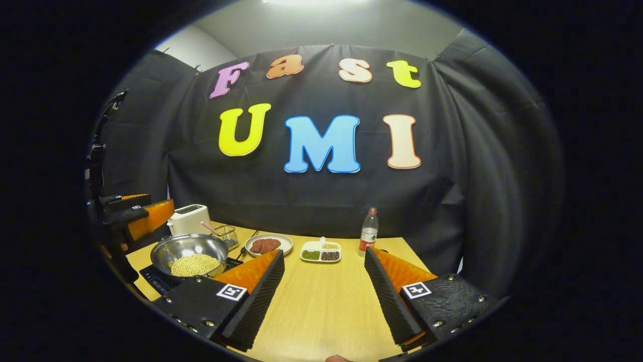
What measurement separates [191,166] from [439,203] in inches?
58.53

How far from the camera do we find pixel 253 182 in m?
0.766

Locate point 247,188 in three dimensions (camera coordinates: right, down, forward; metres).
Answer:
(-0.387, 0.020, 0.772)

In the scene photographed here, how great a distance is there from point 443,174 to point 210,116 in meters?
1.393

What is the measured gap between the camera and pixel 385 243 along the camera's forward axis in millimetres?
654

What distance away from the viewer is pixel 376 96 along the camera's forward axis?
25.82 inches

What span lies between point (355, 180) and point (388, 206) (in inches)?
8.16

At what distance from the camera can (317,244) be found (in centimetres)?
65.5

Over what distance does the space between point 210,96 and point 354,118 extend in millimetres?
1012

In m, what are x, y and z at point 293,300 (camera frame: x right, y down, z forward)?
(-0.081, 0.362, 0.329)

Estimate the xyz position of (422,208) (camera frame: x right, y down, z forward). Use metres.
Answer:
(0.475, 0.130, 0.657)

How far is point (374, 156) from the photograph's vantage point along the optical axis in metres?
0.683

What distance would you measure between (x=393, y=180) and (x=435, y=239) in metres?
0.430

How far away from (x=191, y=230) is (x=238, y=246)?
247 mm

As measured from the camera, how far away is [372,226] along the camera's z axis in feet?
1.783

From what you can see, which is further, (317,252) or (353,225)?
(353,225)

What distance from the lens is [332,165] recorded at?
712mm

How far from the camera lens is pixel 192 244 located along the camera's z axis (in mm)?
411

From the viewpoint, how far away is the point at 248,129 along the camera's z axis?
751mm

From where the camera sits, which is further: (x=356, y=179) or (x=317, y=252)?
(x=356, y=179)
